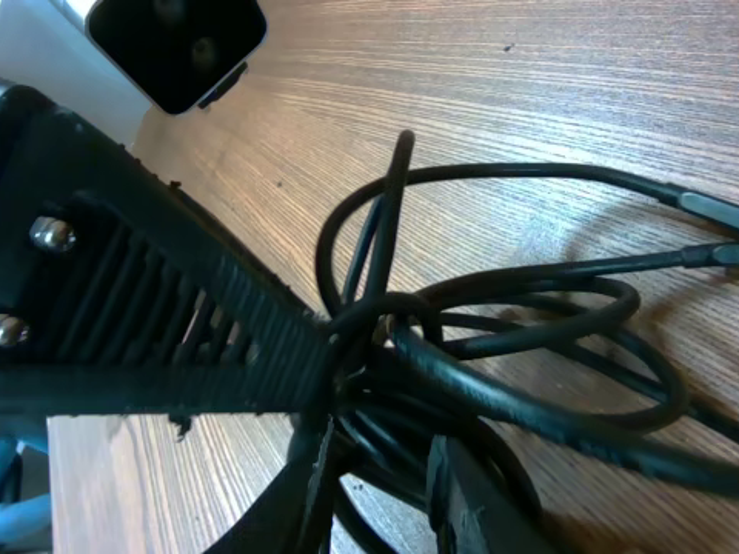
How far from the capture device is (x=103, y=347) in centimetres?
9.5

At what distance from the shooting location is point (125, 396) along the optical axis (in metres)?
0.10

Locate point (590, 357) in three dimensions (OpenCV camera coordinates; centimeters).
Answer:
(7.9, 2.9, 17.5)

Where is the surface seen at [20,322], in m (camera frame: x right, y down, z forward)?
(-0.064, 0.008, 0.094)

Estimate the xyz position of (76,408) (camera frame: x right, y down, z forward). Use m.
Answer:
(-0.056, 0.025, 0.096)

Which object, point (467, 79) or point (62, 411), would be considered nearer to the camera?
point (62, 411)

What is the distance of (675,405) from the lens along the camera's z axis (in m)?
0.14

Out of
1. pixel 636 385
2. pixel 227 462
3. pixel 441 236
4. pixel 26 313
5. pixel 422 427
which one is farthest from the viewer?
pixel 227 462

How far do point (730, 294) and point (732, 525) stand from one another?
0.222 ft

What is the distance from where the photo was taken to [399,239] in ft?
0.89

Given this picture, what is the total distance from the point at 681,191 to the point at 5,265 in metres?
0.19

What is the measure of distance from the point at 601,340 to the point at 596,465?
4.3 cm

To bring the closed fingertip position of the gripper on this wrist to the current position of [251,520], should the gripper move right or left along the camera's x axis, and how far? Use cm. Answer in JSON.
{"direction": "left", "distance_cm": 1.8}

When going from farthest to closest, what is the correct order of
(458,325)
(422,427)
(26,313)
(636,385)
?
(458,325)
(636,385)
(422,427)
(26,313)

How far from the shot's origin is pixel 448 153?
26.3 centimetres

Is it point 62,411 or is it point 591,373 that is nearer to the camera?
point 62,411

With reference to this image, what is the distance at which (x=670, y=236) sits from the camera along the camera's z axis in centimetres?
17.0

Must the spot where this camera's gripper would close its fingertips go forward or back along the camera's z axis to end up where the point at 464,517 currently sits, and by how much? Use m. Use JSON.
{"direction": "back", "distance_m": 0.027}

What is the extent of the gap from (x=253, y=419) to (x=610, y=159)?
25.6cm

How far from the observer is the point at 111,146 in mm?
98

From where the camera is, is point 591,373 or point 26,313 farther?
point 591,373

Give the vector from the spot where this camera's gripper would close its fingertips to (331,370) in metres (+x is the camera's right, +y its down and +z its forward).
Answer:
(-0.011, -0.015, 0.013)

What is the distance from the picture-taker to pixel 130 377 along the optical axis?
0.10 metres

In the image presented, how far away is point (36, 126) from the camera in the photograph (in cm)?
9.7

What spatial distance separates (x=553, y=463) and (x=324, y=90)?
1.025 ft

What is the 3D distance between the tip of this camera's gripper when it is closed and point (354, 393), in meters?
0.02

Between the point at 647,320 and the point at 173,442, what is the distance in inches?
14.01
